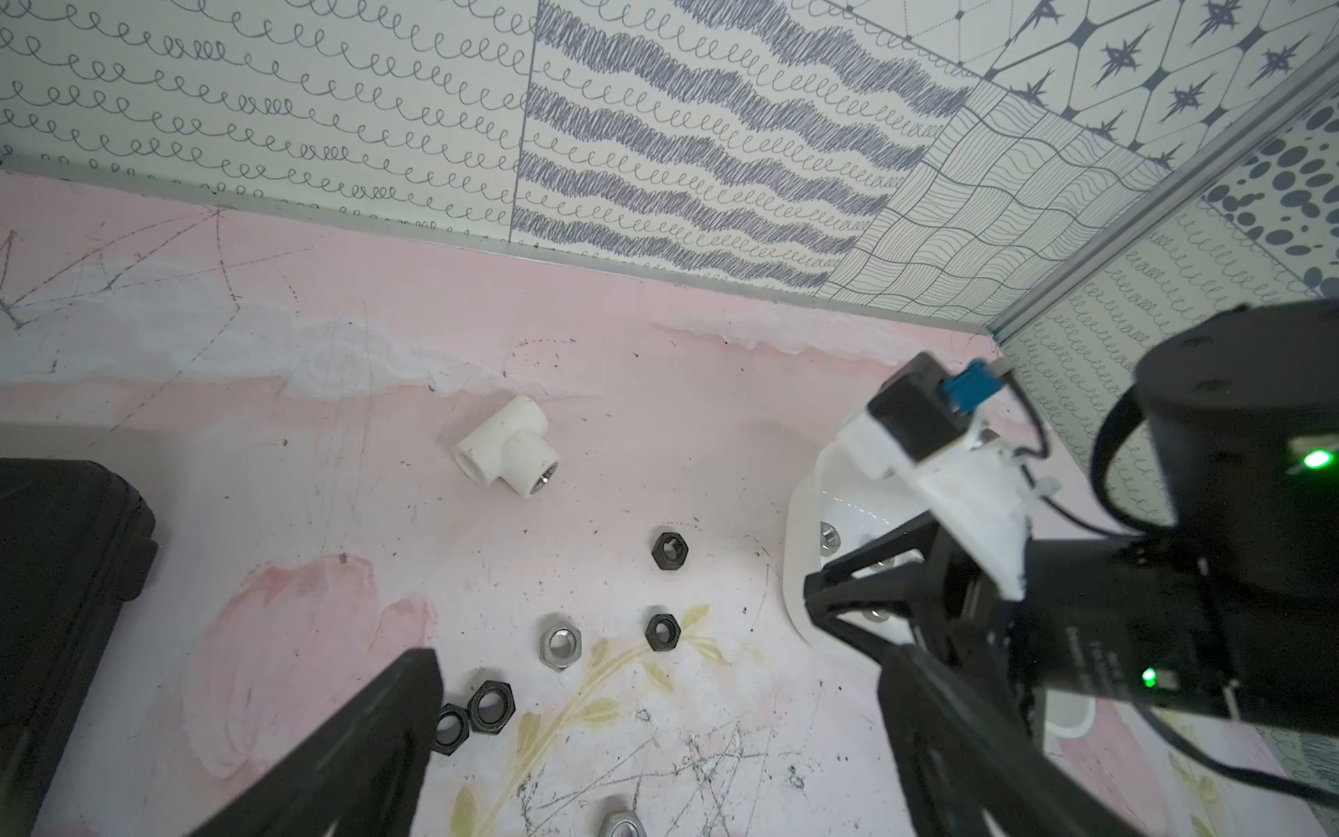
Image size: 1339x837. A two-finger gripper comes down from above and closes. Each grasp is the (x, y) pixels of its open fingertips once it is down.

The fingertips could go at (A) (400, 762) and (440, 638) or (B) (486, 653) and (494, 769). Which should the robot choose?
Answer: B

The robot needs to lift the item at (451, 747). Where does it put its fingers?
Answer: [[448, 658], [526, 767]]

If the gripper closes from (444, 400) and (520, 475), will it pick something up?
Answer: No

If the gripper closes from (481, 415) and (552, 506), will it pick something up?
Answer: Yes

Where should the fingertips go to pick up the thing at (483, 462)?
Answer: [[439, 448], [568, 469]]

